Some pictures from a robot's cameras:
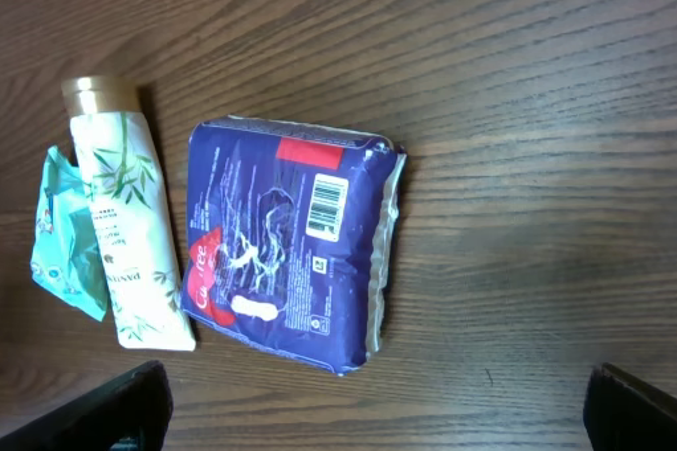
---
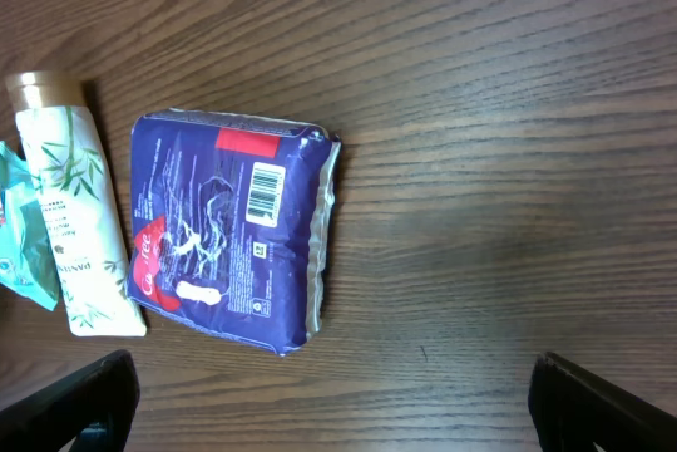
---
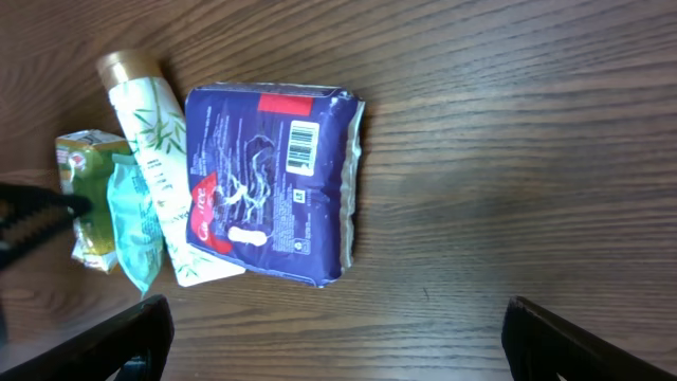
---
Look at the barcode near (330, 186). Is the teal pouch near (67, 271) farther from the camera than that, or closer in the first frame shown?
farther
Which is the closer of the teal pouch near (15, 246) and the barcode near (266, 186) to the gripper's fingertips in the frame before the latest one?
the barcode
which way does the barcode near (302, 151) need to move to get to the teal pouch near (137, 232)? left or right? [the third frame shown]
left
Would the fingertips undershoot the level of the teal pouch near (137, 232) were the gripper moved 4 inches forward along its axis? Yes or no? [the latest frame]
yes
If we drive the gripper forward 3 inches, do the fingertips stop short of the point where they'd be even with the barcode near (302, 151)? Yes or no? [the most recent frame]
yes
